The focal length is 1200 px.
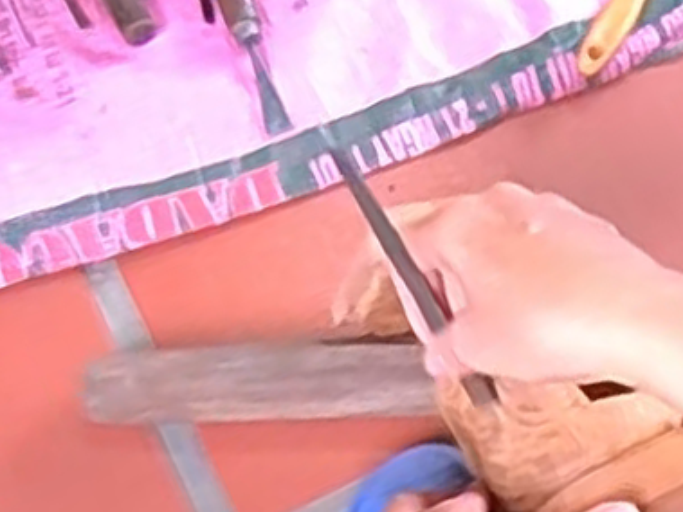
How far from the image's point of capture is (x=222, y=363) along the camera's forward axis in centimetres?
57.6

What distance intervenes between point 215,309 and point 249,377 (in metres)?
0.07

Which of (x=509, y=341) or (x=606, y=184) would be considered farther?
(x=606, y=184)

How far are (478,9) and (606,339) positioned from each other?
353 millimetres

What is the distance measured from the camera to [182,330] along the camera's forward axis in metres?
0.63

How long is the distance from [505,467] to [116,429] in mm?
198

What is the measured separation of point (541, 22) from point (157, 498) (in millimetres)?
341

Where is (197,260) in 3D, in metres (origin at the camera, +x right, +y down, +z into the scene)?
(-0.076, 0.002, 0.636)

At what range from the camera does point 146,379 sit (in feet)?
1.87

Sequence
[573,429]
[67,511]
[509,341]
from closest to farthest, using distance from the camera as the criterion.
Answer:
1. [509,341]
2. [573,429]
3. [67,511]

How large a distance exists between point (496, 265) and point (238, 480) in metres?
0.21

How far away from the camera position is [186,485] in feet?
1.91

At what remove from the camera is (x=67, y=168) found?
64.9cm

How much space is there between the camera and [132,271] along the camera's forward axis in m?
0.63

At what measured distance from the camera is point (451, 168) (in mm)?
661

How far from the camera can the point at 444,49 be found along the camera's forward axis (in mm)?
686

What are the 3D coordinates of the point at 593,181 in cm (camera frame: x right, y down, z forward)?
(14.5, -4.3, 68.7)

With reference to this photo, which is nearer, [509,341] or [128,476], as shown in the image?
[509,341]

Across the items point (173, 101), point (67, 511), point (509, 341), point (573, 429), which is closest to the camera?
point (509, 341)

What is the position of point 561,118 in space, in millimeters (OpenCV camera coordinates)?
(125, -78, 681)

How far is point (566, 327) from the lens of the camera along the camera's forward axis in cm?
40.0

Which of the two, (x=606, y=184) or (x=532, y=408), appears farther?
(x=606, y=184)

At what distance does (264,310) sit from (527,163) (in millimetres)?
172
